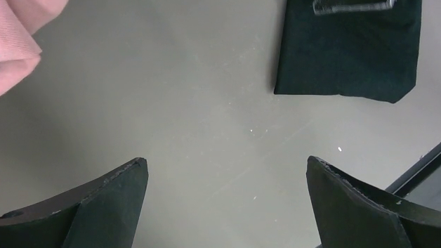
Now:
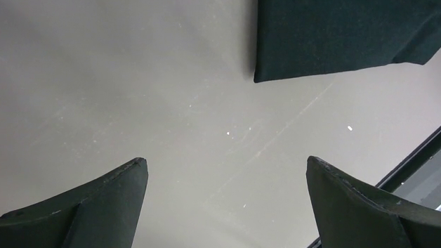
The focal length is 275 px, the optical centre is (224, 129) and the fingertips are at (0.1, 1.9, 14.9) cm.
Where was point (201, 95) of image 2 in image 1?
[237, 98]
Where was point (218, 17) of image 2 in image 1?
[256, 49]
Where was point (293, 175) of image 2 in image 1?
[295, 179]
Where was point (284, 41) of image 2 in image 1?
[295, 66]
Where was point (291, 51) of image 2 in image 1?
[300, 74]
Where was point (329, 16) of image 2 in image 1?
[325, 56]
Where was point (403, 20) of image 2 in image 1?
[375, 67]
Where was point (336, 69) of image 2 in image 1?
[330, 93]
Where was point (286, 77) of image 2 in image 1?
[295, 93]
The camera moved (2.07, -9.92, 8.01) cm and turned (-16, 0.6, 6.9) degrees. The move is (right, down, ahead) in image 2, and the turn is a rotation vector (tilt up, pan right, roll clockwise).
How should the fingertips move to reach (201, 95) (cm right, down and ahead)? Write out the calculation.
Same point in image 1: (237, 98)
Lens distortion: small
Without the rotation = (237, 98) rotated by (16, -0.6, -6.9) degrees = (226, 14)
Shift in y = 14 - 95 = -81 px
Pixels from centre = 14 - 129 = -115 px
Depth = (focal length · move down - pixels from centre · move ahead) / shift = (275 · (-9.92) - (-115) · 8.01) / (-81) = (-2728 - (-921.15)) / (-81) = -1806.85 / (-81) = 22.3 cm
Right of the camera = (x - centre x) · depth / focal length = (201 - 224) · 22.3 / 275 = -1.9 cm
Down from the camera = (y - centre y) · depth / focal length = (95 - 129) · 22.3 / 275 = -2.8 cm
From the fingertips = (right, down, depth) - fingertips = (-1.9, -2.8, 22.3) - (0.1, 1.9, 14.9) = (-2.0, -4.7, 7.4) cm
Is that point where the fingertips would close? no
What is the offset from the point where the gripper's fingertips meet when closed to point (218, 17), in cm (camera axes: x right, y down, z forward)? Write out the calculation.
Same point in image 1: (256, 49)
Lens distortion: small
Without the rotation = (256, 49) rotated by (16, -0.6, -6.9) degrees = (241, -48)
Shift in y = -48 - 17 = -65 px
Pixels from centre = -48 - 129 = -177 px
Depth = (focal length · move down - pixels from centre · move ahead) / shift = (275 · (-9.92) - (-177) · 8.01) / (-65) = (-2728 - (-1417.77)) / (-65) = -1310.23 / (-65) = 20.2 cm
Right of the camera = (x - centre x) · depth / focal length = (218 - 224) · 20.2 / 275 = -0.4 cm
Down from the camera = (y - centre y) · depth / focal length = (17 - 129) · 20.2 / 275 = -8.2 cm
From the fingertips = (right, down, depth) - fingertips = (-0.4, -8.2, 20.2) - (0.1, 1.9, 14.9) = (-0.5, -10.1, 5.3) cm
Is that point where the fingertips would close? no
